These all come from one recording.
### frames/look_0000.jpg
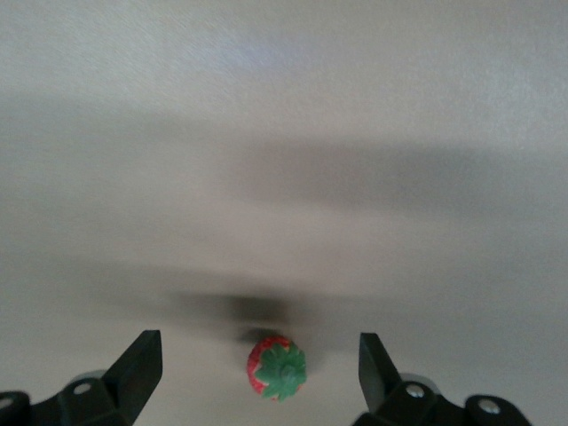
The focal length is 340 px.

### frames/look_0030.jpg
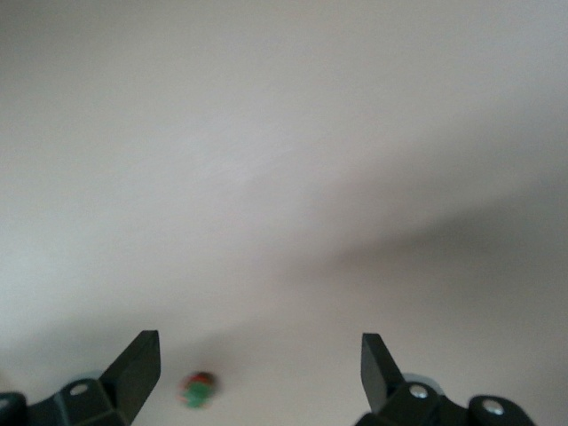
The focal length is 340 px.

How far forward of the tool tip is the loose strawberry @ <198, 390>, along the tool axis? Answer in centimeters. 18.5 cm
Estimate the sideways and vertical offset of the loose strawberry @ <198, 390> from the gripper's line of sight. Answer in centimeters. 8.1 cm to the left, then 15.0 cm down
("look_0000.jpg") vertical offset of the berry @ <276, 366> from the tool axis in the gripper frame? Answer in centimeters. 1.9 cm down
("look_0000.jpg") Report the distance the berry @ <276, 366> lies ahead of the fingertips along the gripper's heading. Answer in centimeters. 0.8 cm
